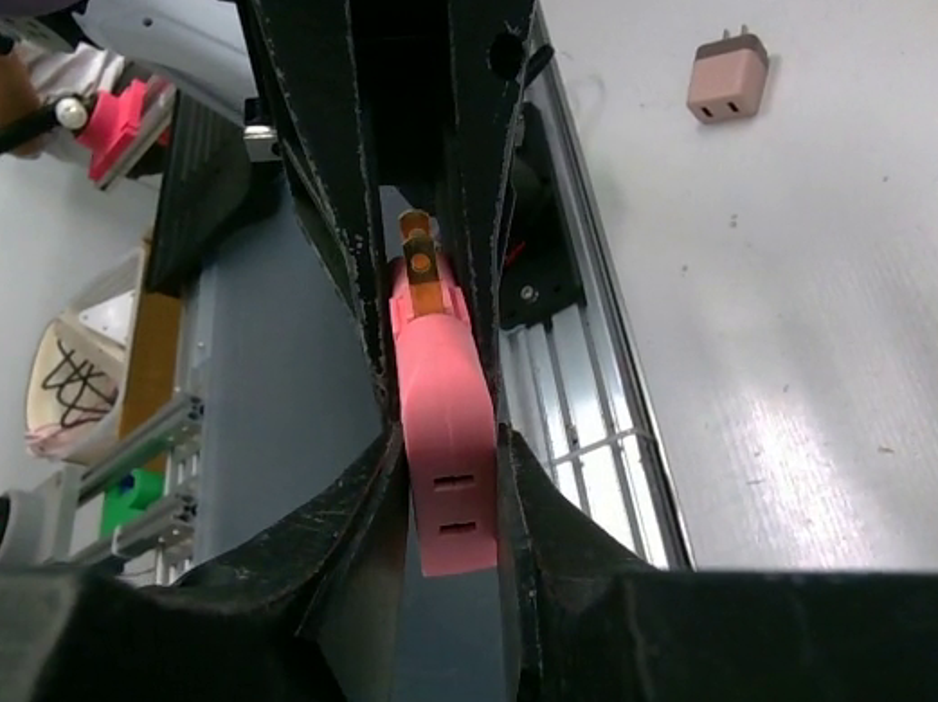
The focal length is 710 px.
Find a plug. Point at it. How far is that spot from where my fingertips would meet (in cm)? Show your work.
Where the fingertips would meet: at (453, 440), depth ≈ 14.9 cm
Plug: at (730, 67), depth ≈ 44.3 cm
Forward = object depth − fingertip depth = 44.3 − 14.9 = 29.4 cm
Right of the fingertips ≈ 16.4 cm
Down from the fingertips ≈ -19.9 cm
Total distance = √(forward² + right² + down²) = √(29.4² + 16.4² + (-19.9)²) = 39.1 cm
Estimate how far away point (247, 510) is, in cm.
68.8
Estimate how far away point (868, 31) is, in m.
0.415
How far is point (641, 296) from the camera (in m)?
0.463
